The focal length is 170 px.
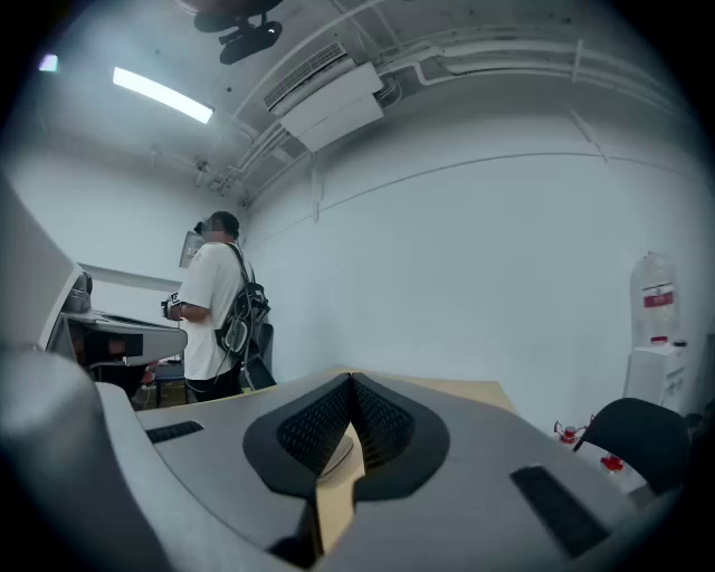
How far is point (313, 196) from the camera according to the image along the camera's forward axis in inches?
60.69

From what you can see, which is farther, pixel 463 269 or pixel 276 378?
pixel 276 378

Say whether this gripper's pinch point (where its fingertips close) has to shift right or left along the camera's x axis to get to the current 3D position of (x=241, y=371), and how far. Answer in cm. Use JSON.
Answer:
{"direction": "left", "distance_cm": 53.6}

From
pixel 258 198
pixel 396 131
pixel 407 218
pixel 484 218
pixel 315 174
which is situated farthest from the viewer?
pixel 258 198

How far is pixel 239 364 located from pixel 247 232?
2322 mm

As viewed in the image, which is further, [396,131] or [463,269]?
[396,131]

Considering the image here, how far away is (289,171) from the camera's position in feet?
6.410

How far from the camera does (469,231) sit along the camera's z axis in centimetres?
80.0

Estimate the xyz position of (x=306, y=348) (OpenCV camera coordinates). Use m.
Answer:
(-0.396, 0.495, 1.270)

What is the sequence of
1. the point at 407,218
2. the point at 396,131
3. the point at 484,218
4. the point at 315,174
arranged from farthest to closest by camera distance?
the point at 315,174 → the point at 396,131 → the point at 407,218 → the point at 484,218

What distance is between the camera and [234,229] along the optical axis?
818 millimetres

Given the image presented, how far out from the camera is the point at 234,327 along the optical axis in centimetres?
64.3

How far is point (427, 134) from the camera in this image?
1017 mm

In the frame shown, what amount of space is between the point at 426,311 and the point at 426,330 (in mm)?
101

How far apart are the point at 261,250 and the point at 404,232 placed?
1.767 metres

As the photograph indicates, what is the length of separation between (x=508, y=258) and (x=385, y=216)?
0.780m

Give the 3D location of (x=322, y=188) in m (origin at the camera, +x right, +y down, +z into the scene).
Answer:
(-0.340, -0.965, 1.525)

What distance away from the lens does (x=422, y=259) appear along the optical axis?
0.917 meters

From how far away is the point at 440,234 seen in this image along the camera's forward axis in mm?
883

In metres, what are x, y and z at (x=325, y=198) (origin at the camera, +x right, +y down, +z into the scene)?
(-0.289, -0.817, 1.465)

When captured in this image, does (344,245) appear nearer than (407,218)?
No

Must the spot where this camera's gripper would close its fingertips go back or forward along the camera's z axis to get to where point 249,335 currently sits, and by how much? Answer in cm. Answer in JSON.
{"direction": "forward", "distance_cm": 57.1}

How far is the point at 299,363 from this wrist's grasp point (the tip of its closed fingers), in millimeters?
1388

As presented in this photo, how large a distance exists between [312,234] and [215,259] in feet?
3.155

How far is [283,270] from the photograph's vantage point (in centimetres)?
161.7

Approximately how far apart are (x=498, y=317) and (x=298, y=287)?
1.425 metres

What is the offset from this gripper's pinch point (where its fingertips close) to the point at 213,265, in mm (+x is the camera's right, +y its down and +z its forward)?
(-606, -140, 493)
